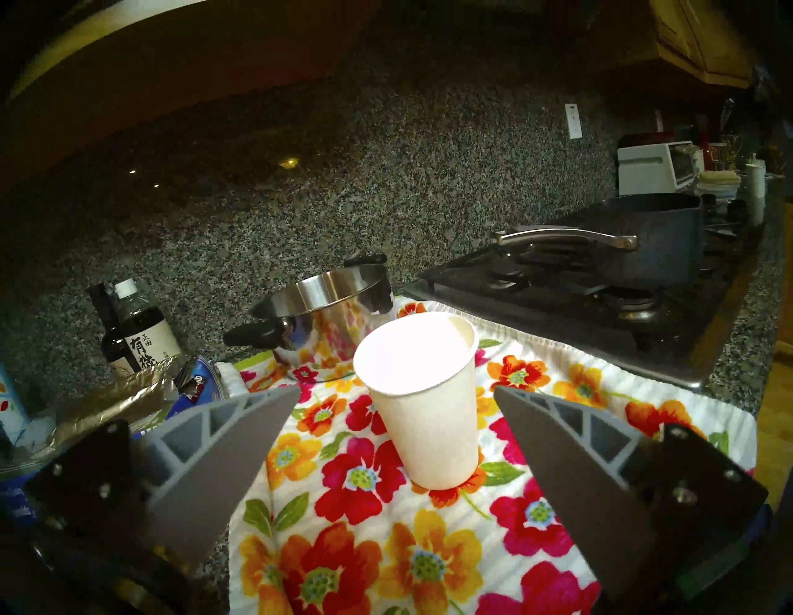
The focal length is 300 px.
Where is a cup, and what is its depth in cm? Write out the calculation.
Pixel: (414, 364)
Edge pixels: (415, 482), (416, 314)
Span in pixels = √((416 - 415)² + (482 - 314)²) = 168 px
Actual span ≈ 12.3 cm
Depth = focal length × actual span / span in pixels = 300 × 12.3 / 168 = 22.0 cm
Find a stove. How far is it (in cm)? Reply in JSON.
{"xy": [541, 289], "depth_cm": 43.4}
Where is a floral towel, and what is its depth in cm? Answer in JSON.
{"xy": [334, 532], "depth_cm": 19.2}
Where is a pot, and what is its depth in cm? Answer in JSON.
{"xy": [312, 323], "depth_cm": 33.4}
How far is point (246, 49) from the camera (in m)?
0.36
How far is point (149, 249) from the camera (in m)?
0.46
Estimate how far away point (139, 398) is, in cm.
28.3
